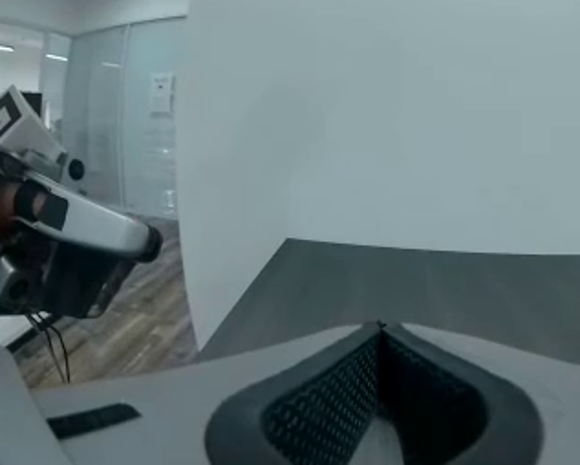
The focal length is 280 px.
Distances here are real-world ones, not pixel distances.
Judging from the image, how far is the spot at x=180, y=332 from the spot at x=290, y=96?
1558 mm.
what is distance of the spot at x=290, y=96 to the camera
795 mm.
Looking at this photo, what's the depth of the spot at x=478, y=218?
767 mm.
